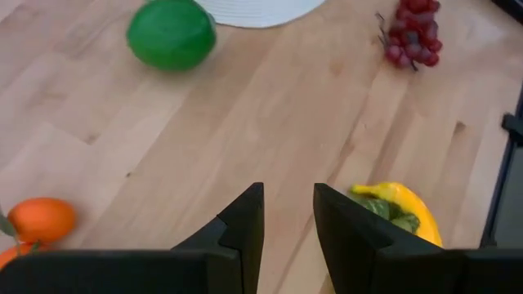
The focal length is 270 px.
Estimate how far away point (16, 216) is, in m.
0.20
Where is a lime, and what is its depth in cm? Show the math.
Position in the image: (172, 32)
Opposite edges: (127, 35), (215, 35)
Span in the image = 215 - 127 = 88 px
True span ≈ 8.1 cm
Depth = focal length × true span / span in the image = 270 × 8.1 / 88 = 24.9 cm
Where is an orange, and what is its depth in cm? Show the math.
Position in the image: (42, 216)
Opposite edges: (41, 198), (41, 242)
Span in the image = 242 - 198 = 44 px
True span ≈ 3.5 cm
Depth = focal length × true span / span in the image = 270 × 3.5 / 44 = 21.5 cm
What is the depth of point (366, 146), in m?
0.33
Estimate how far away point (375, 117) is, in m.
0.35
